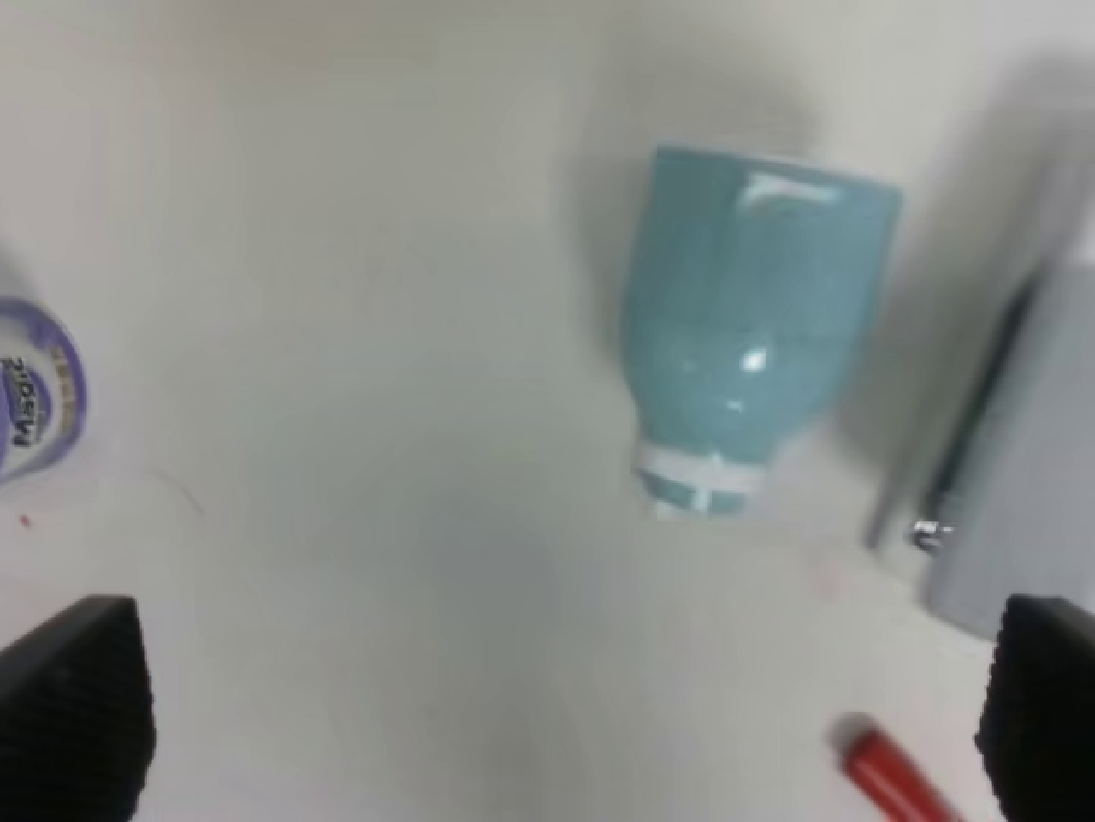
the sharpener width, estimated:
5.3 centimeters
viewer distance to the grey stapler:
22.8 centimeters
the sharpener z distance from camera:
22.0 centimeters
